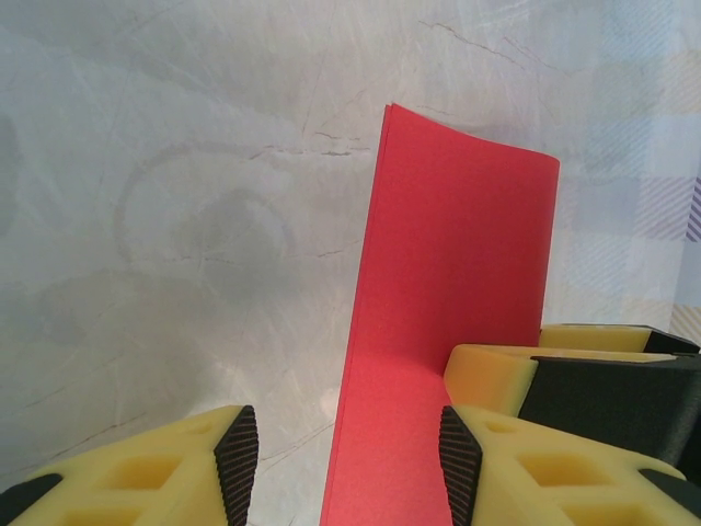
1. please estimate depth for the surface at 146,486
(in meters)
Depth: 0.071 meters.
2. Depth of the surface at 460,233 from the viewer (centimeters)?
It's about 15.4 centimeters away.
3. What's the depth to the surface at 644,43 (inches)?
About 11.7 inches from the camera.
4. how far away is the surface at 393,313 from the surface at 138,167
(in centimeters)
Somewhere around 8.8 centimeters.
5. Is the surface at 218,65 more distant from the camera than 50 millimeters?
Yep
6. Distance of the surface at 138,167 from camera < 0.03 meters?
Nope
